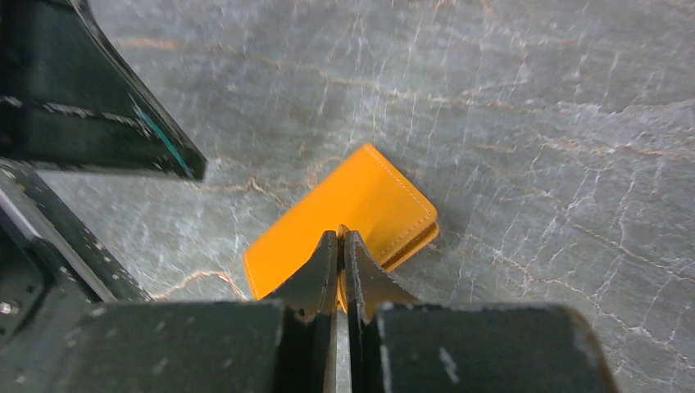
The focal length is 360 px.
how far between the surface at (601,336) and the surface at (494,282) Around 52 millimeters, point to point.
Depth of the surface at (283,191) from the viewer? The depth is 237 millimeters.
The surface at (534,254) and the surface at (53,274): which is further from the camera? The surface at (53,274).
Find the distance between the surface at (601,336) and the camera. That's 167 millimeters.
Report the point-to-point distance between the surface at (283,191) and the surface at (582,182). roughly 173 millimeters
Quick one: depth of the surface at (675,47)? Estimated at 182 millimeters.
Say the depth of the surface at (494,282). 186 millimeters from the camera.
